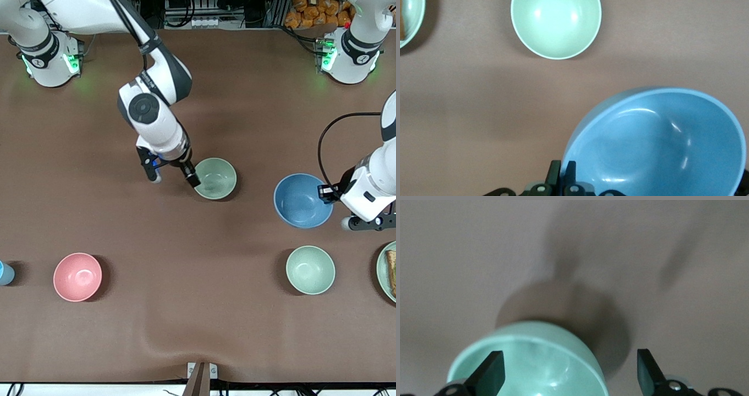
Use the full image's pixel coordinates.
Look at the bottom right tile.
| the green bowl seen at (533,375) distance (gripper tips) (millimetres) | 95 |
